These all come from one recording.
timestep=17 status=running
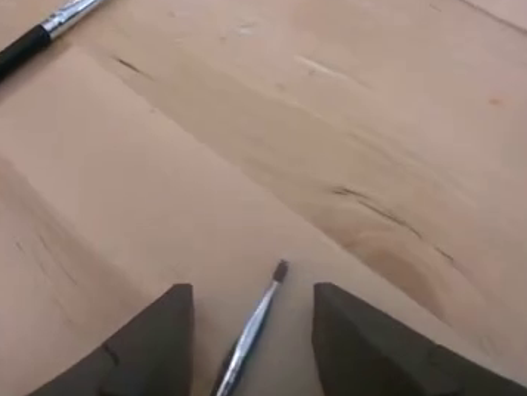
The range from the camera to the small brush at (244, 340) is 90 millimeters.
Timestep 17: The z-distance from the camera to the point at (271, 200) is 104 millimeters.
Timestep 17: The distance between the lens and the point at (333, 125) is 115 millimeters.
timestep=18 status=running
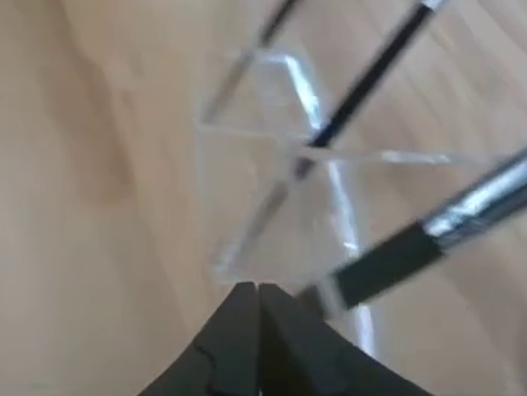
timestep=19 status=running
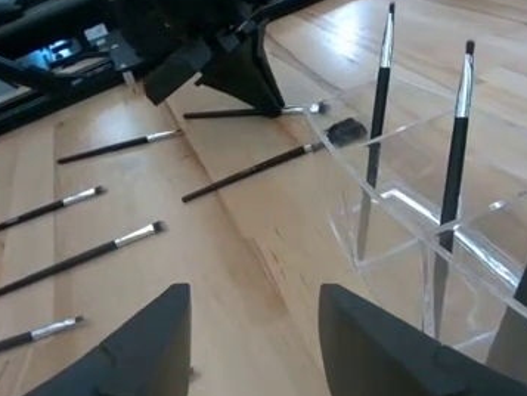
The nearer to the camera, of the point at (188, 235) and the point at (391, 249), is the point at (391, 249).
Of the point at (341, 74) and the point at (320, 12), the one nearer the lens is the point at (341, 74).
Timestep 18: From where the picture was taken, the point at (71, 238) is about 165 millimeters away.
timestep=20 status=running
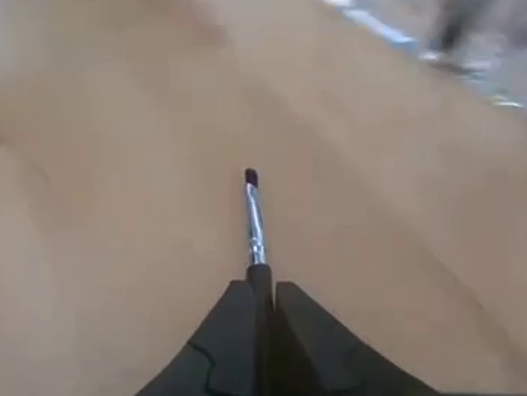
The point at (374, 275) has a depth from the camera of 126 millimeters.
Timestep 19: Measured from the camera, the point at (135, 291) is 307 millimeters away.
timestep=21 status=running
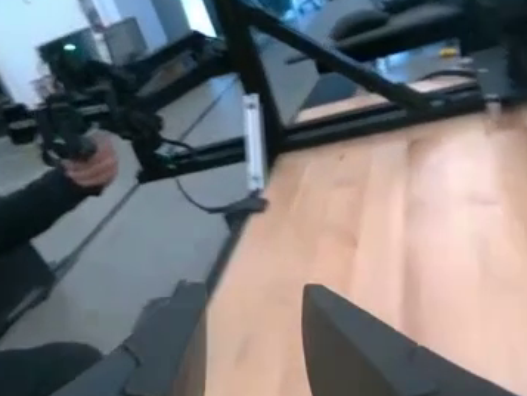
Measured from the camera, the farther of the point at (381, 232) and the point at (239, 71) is the point at (239, 71).
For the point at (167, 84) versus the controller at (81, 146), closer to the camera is the controller at (81, 146).
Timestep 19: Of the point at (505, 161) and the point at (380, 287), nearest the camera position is the point at (380, 287).
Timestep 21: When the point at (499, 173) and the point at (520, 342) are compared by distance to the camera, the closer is the point at (520, 342).
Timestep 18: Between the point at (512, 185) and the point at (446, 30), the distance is 187 millimeters.
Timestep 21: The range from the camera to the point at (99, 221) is 2987 millimeters.
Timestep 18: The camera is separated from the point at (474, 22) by 314 millimeters.
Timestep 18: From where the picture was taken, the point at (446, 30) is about 301 millimeters away.
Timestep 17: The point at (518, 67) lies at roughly 127 millimeters from the camera.
